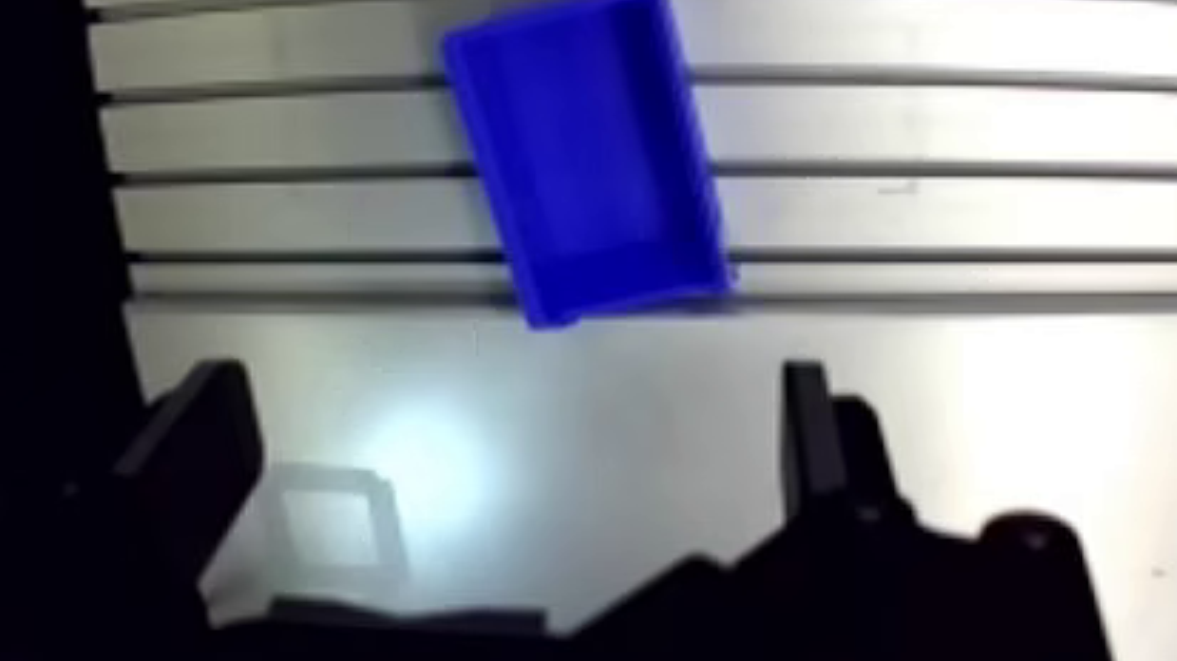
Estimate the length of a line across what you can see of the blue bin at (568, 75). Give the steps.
True size ≈ 10.5 cm
Edge pixels: (485, 186), (700, 131)
Size in pixels = √((700 − 485)² + (186 − 131)²) = 222 px
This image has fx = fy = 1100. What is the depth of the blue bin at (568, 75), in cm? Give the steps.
Distance = focal length × true size / size in pixels = 1100 × 10.5 / 222 = 52.0 cm
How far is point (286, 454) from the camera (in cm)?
64.0
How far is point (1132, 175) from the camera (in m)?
0.574
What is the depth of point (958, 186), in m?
0.576
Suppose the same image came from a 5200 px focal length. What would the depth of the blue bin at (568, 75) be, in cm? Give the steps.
Distance = focal length × true size / size in pixels = 5200 × 10.5 / 222 = 245.9 cm
